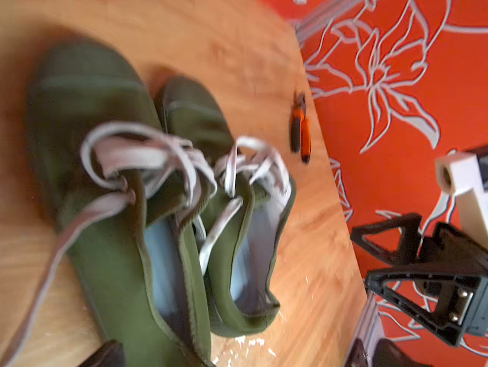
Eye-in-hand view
### Are the gripper fingertips closer than 3 inches to the olive-green shoe at (x=134, y=255)?
no

### How much lateral travel brings the tool tip in line with the insole at (x=169, y=279), in inches? Use a full sentence.
The side-to-side move that centers the gripper on the insole at (x=169, y=279) is 2.3 inches to the left.

### From where this photo was taken, how far away is the insole at (x=169, y=279), in inches? Use a full sentence.
The photo places the insole at (x=169, y=279) at a depth of 7.6 inches.

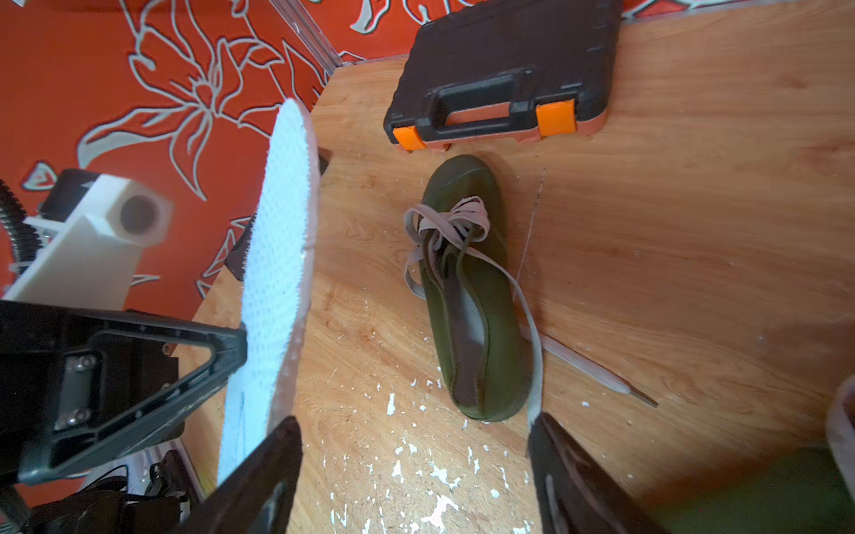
### Are the gripper fingertips closer than 3.2 inches to the green shoe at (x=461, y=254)?
no

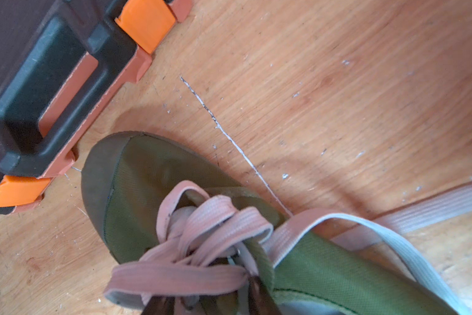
### Are the gripper fingertips closer than 5 inches to the green shoe?
yes

